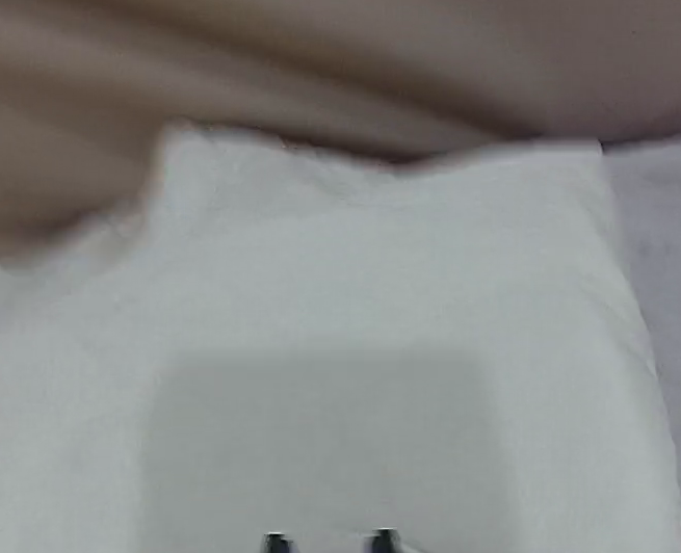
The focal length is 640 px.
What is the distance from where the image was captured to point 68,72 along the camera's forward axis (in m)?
0.282

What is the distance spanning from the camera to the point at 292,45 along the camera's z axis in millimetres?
281

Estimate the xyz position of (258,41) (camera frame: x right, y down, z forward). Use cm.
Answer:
(-3.6, -10.9, 27.9)

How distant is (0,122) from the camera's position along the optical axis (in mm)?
299

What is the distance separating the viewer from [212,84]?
0.294 metres

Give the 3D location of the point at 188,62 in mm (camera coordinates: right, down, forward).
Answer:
(-69, -102, 286)

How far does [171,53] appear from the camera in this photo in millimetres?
281

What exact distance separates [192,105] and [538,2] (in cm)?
16.7

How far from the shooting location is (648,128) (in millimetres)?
286

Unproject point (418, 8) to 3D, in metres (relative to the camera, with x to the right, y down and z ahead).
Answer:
(0.034, -0.119, 0.266)

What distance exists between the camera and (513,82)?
0.287 m

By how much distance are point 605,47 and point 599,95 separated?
25 millimetres

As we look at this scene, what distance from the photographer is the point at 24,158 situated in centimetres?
31.5

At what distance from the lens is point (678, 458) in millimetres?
160

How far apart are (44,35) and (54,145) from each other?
0.210 feet
